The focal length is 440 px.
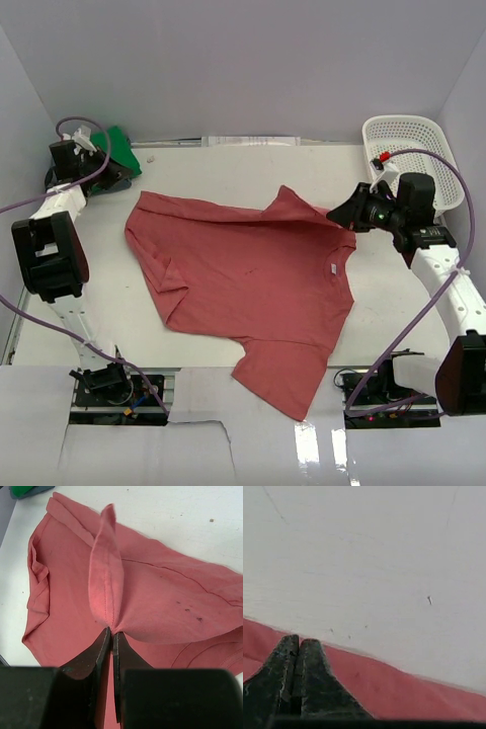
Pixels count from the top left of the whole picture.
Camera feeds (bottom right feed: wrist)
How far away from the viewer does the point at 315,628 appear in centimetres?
31.1

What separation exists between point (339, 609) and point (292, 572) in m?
0.051

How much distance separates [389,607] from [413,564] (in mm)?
51

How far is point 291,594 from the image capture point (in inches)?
11.64

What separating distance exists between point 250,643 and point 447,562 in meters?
0.245

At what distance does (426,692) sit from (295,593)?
0.151 m

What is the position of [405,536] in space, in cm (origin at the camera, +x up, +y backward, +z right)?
(6.2, -39.0, 3.5)

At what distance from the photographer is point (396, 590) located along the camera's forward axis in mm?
380

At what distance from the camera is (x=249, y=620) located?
257 mm

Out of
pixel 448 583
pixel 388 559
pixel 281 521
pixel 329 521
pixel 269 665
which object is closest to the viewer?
pixel 269 665

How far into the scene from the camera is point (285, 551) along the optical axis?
0.292m

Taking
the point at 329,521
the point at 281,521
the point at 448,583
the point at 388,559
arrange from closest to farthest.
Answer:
the point at 281,521
the point at 329,521
the point at 388,559
the point at 448,583

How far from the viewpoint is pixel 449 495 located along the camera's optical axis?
44.4cm

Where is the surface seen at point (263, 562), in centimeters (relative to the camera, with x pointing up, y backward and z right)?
(2.9, -27.9, -6.5)

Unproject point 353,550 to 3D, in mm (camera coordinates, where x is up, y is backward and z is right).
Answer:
(44, -340, -9)

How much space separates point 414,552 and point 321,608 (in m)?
0.123

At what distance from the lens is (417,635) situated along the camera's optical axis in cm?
40.1

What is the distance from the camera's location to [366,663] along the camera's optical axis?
338mm

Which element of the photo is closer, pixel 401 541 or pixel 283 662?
pixel 283 662

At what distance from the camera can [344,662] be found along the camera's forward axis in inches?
12.72

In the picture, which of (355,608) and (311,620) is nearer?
(311,620)

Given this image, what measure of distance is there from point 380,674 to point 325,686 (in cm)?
24.5
